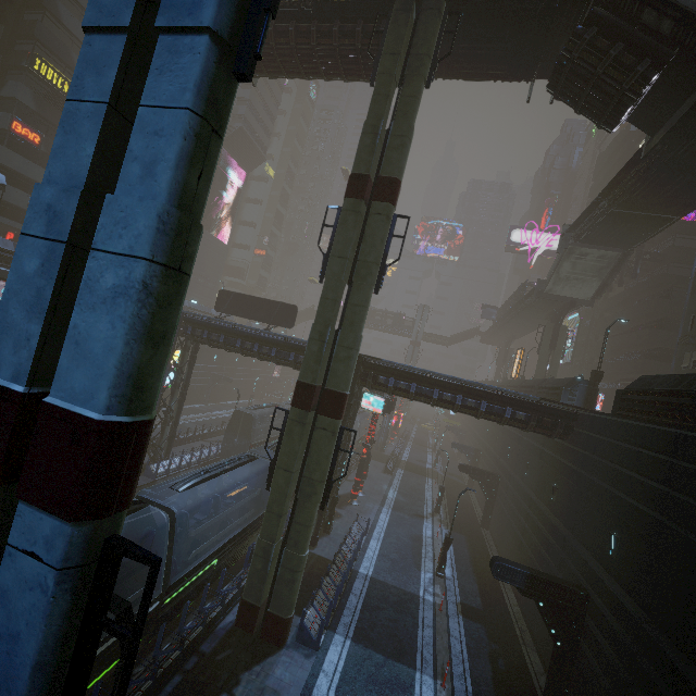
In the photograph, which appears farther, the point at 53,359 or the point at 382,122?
the point at 382,122

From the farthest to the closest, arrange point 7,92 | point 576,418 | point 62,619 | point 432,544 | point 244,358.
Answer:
point 244,358 > point 7,92 > point 432,544 > point 576,418 > point 62,619

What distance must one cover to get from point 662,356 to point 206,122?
43260 millimetres

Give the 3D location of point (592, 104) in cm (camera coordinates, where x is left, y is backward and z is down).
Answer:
(-1186, -1691, -1181)

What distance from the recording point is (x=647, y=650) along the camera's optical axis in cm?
1023

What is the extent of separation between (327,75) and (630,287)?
3849 cm

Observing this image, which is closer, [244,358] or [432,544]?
[432,544]

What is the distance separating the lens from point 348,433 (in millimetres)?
23531

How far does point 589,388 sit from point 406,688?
63.0 ft

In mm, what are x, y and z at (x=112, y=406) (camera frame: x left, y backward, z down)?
(2553, -3773, 631)

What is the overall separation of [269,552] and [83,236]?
13623 millimetres

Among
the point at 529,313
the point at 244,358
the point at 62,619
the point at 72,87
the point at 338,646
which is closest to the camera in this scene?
the point at 62,619

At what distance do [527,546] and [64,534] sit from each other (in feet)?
80.2

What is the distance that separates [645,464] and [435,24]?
19025 millimetres

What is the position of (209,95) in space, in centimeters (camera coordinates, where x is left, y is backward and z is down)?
(160, -402, -292)

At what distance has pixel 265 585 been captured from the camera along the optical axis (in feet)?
45.8

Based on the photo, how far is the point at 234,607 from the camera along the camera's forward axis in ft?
49.3

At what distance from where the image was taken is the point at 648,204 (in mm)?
22734

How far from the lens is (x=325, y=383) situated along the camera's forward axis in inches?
574

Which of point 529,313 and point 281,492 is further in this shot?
point 529,313

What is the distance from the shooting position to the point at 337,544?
73.0 feet

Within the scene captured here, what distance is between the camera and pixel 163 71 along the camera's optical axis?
159 inches

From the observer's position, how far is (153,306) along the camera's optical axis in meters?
3.90
